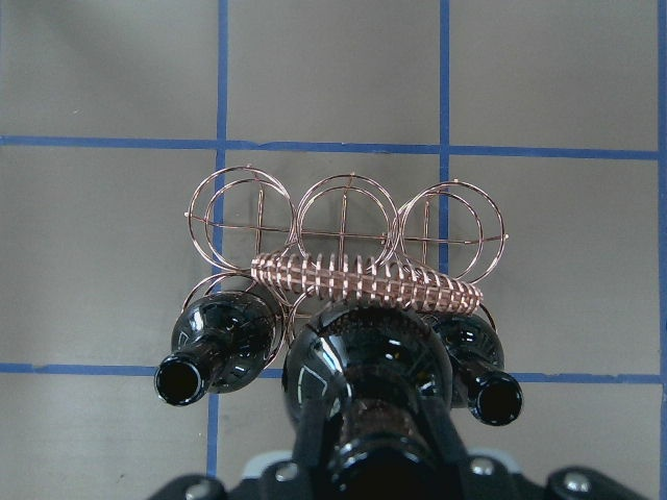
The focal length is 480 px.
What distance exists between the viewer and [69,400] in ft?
1.65

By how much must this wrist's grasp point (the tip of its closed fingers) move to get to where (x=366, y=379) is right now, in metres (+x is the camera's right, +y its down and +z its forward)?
(-0.002, -0.015, 0.004)

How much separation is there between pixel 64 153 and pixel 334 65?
301 mm

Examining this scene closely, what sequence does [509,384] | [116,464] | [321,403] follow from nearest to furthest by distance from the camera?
[321,403]
[509,384]
[116,464]

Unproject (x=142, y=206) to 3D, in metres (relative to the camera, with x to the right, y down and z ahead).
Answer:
(-0.208, -0.042, 0.508)

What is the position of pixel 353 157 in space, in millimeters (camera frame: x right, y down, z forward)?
(15, -95, 513)

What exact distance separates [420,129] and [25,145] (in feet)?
1.38

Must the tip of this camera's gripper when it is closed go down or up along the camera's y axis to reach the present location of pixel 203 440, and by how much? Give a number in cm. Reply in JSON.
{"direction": "down", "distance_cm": 14.2}

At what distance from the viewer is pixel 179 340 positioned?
335mm

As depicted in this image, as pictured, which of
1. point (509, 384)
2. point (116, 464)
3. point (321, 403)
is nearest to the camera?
point (321, 403)

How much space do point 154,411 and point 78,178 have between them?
25.8 centimetres

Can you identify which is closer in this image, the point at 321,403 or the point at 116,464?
the point at 321,403

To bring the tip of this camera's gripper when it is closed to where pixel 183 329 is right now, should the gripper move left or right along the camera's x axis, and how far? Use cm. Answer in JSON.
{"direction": "left", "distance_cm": 11.9}

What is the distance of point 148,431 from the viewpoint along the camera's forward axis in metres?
0.50

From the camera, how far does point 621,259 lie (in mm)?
513

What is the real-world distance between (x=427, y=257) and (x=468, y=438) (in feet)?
0.64

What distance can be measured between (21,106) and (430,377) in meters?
0.53

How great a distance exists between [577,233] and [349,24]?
1.087 feet

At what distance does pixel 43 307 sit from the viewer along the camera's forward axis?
504mm

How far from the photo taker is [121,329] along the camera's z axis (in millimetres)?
504

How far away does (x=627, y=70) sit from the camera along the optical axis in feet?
1.70

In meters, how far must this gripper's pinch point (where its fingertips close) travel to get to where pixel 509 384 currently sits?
0.12

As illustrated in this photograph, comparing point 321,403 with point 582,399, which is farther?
point 582,399

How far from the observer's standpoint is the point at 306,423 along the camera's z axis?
13.9 centimetres

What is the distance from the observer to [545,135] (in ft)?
1.69

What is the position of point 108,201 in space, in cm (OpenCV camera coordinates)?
(-24.4, -4.8, 50.8)

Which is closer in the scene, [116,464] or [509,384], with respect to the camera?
[509,384]
